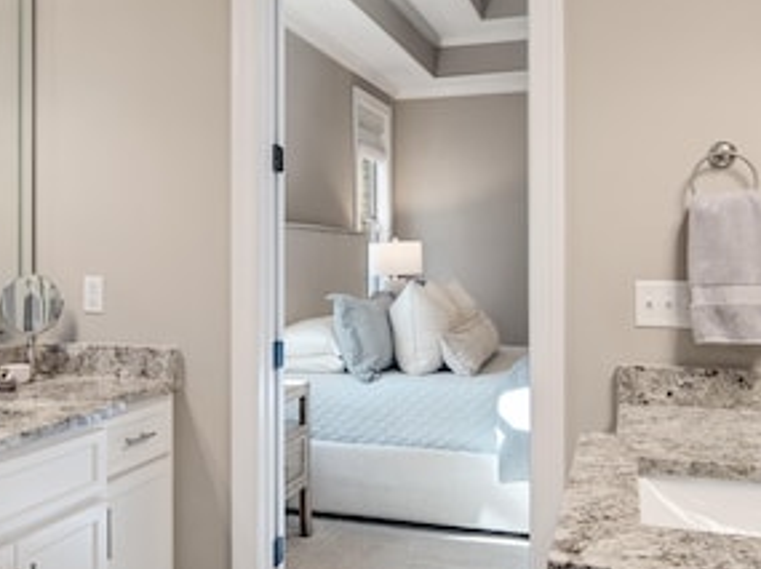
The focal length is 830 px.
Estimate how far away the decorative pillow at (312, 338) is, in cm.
419.5
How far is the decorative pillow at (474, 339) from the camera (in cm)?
419.3
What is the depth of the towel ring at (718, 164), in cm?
196.2
